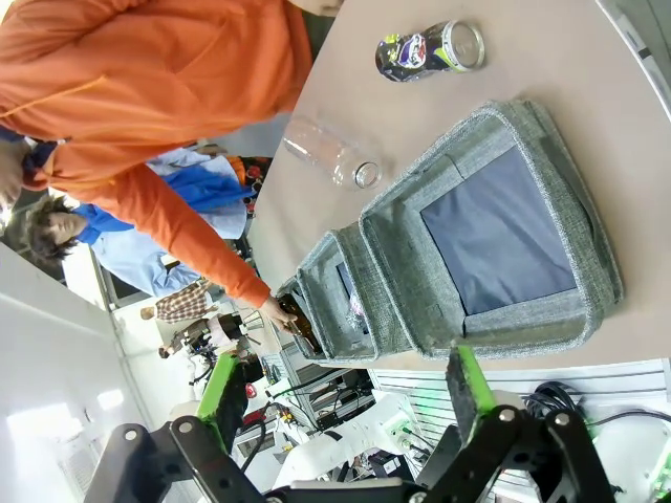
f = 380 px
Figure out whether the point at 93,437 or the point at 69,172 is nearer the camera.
The point at 69,172.
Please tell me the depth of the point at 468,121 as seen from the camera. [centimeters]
30.0 centimeters.
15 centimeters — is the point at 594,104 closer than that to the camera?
No.
